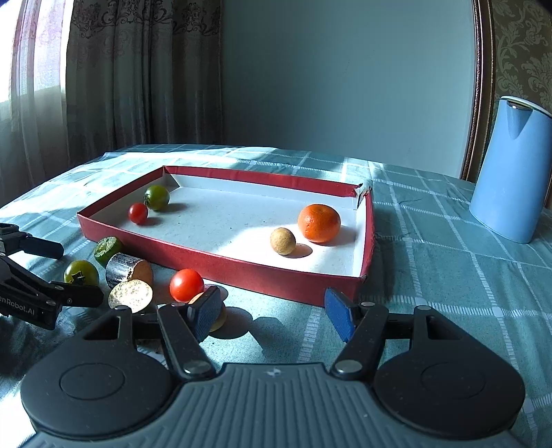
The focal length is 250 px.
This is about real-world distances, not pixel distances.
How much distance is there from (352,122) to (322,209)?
0.903 m

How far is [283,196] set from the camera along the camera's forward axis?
0.356m

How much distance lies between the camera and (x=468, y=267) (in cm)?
22.6

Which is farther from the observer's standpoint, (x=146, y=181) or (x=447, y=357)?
(x=146, y=181)

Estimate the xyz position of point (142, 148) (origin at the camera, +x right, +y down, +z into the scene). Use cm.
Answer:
(-39.9, -24.9, 69.5)

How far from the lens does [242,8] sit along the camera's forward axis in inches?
38.13

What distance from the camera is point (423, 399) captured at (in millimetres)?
40

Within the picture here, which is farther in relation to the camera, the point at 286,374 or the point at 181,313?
the point at 181,313

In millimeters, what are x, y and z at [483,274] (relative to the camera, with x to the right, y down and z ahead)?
(235, 50, 214)

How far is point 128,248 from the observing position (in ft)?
0.748

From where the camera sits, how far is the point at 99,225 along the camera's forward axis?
0.751 feet

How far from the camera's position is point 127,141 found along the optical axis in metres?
0.887

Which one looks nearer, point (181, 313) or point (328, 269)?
point (181, 313)

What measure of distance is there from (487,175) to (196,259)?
45.9 cm

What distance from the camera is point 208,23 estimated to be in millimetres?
1034

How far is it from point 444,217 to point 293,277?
0.305 metres

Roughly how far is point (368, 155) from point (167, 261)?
1017mm

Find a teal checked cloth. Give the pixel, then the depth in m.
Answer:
[449, 276], 0.218 m

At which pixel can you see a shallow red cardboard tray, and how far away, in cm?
(221, 257), 19.0 cm
